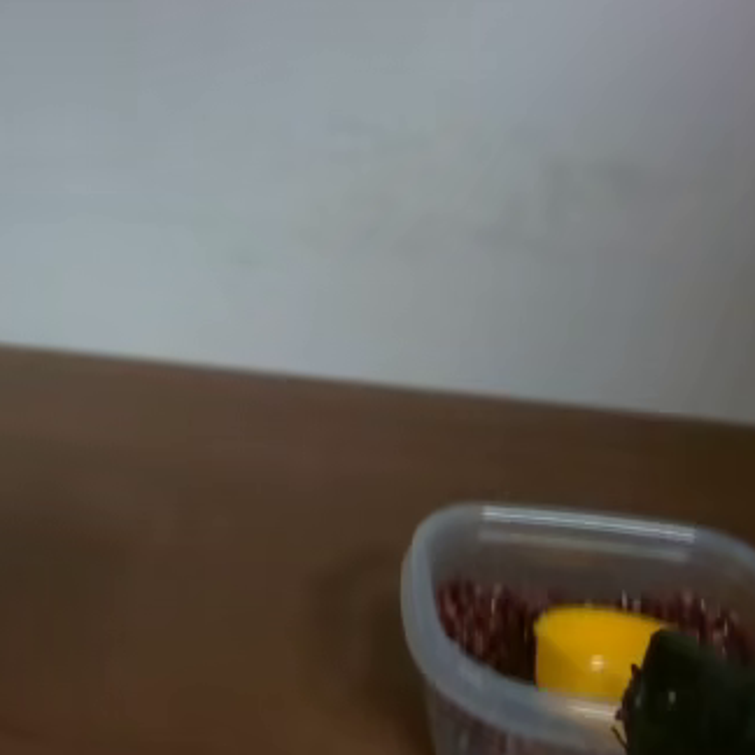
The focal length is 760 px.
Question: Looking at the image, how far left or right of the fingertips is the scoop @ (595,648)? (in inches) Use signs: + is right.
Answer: +5

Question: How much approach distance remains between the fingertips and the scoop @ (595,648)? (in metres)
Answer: 0.14

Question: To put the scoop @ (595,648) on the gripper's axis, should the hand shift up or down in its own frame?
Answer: down

